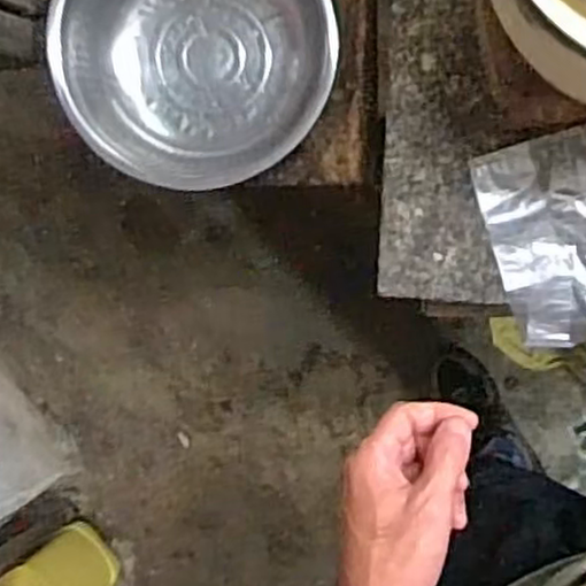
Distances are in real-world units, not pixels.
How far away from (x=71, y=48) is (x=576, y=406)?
1042mm

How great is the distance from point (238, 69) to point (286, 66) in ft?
0.173

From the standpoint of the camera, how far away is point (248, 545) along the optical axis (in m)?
1.567

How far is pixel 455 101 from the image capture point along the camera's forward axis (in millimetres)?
642

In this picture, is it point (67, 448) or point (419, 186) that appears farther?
point (67, 448)

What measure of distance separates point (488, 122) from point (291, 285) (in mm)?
901

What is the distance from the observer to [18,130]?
1.606 meters

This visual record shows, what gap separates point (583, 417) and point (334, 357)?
0.442 metres

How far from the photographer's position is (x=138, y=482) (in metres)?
1.593

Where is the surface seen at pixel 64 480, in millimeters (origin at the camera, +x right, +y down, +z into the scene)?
(-403, 333, 1591)

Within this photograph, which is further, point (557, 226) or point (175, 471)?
point (175, 471)

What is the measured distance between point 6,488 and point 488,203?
1.016 metres

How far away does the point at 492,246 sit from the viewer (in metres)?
0.644

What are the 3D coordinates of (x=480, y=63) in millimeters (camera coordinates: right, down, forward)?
(144, -176, 632)

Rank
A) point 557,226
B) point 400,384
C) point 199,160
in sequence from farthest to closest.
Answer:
point 400,384 → point 199,160 → point 557,226

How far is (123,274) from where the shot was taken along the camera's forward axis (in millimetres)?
1572

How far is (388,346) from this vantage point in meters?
1.484

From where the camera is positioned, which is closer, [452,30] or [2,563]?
[452,30]

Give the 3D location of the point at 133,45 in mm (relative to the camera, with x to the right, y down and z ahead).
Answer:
(-144, -227, 783)

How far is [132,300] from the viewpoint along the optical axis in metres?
1.569

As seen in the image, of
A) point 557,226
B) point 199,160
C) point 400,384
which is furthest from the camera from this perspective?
point 400,384

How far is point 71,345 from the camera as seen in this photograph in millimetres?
1597

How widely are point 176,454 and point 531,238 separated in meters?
1.067
